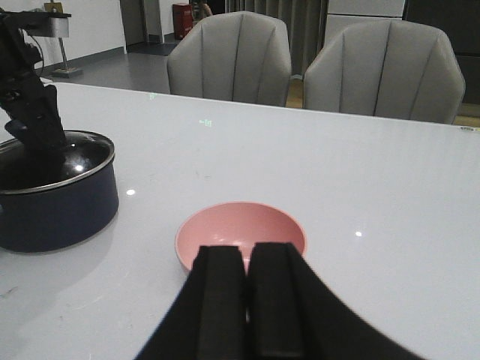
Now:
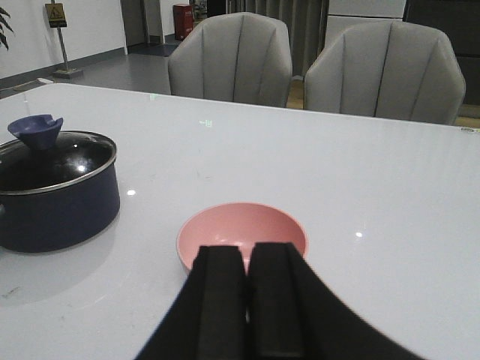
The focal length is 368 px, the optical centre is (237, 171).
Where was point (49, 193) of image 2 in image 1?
[46, 192]
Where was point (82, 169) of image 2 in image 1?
[80, 168]
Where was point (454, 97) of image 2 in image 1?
[454, 96]
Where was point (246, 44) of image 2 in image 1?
[245, 43]
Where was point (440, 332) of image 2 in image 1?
[440, 332]
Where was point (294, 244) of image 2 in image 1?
[294, 244]
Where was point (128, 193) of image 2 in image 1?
[128, 192]
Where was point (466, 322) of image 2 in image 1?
[466, 322]
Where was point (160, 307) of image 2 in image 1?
[159, 307]
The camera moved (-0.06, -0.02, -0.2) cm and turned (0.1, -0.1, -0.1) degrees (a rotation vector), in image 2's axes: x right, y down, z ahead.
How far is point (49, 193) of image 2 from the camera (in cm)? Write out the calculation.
In image 1: (46, 192)
Lens distortion: small
With the camera's turn undone = (46, 192) rotated by (-0.1, 0.1, 0.1) degrees = (47, 192)
Disparity in x = 47 - 49 = -2 px, too small to triangulate
Depth by eye ≈ 40.6 cm
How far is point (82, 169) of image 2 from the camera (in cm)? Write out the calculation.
In image 1: (80, 168)
Lens distortion: small
With the camera's turn undone = (80, 168) rotated by (-0.1, 0.1, 0.1) degrees = (81, 168)
Disparity in x = 81 - 82 = -1 px, too small to triangulate
Depth by eye ≈ 44.2 cm
